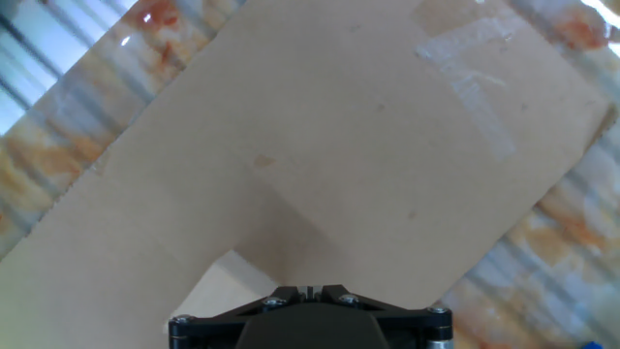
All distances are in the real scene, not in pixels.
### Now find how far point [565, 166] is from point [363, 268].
18.8 cm

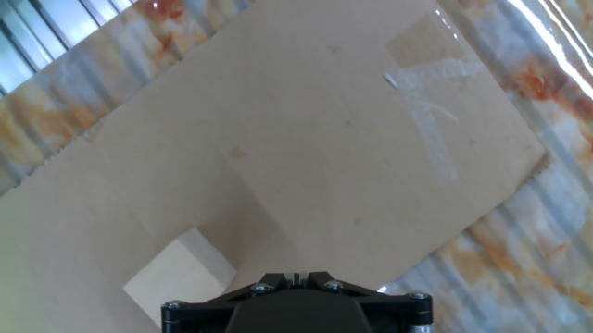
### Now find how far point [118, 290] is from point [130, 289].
7.4 cm

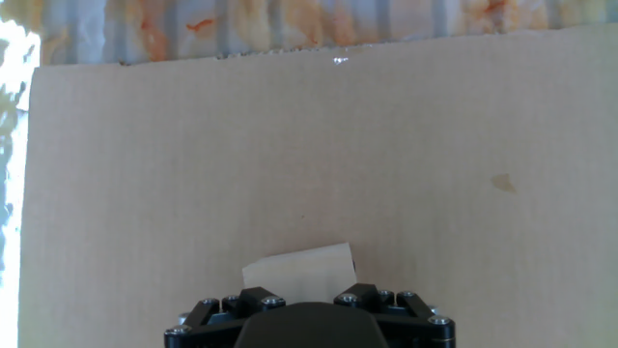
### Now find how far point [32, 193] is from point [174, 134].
11.4 cm

